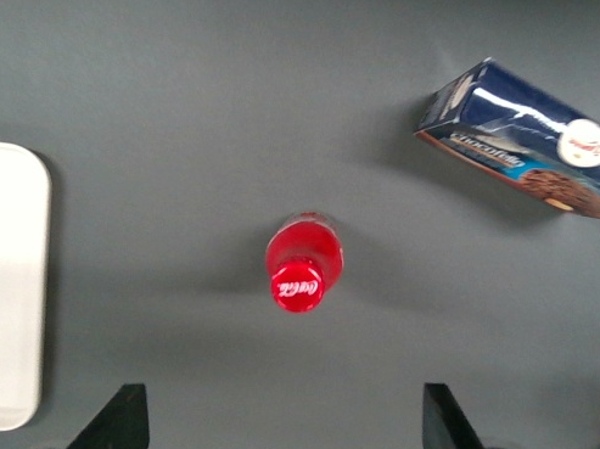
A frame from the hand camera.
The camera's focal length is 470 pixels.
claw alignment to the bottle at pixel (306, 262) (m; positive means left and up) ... [-0.007, 0.025]
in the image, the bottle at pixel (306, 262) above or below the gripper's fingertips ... above
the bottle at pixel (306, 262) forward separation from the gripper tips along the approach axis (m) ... 0.097
